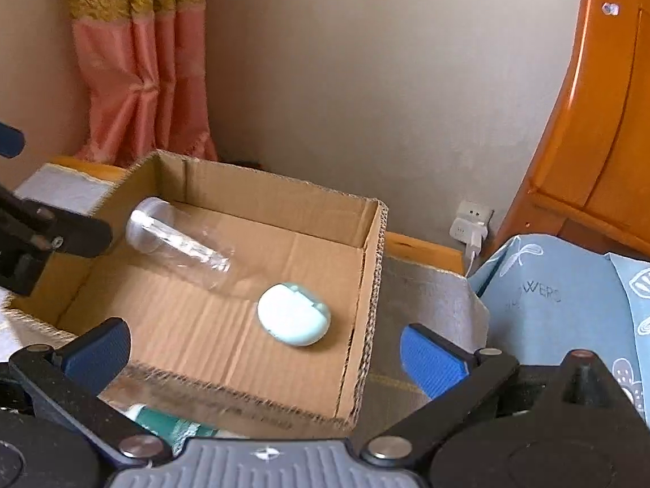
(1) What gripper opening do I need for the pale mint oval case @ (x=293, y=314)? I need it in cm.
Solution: 6.1
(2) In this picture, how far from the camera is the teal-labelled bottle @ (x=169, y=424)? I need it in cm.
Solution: 25.0
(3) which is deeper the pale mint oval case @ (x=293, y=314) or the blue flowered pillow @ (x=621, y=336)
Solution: blue flowered pillow
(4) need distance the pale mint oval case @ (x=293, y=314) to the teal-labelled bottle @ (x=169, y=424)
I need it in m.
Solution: 0.132
